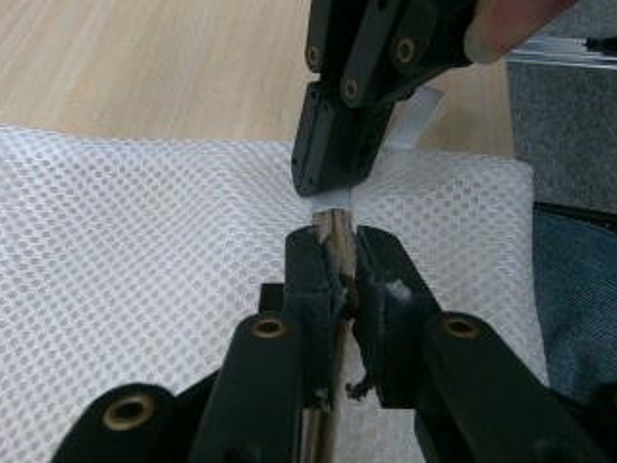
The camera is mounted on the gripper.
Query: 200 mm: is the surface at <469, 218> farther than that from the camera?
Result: no
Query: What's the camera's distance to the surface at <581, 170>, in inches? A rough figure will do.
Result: 33 in
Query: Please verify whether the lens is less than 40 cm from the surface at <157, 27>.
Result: yes
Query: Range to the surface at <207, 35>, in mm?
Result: 203 mm
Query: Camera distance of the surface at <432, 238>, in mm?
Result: 142 mm
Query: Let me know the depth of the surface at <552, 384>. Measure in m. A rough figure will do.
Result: 0.18 m
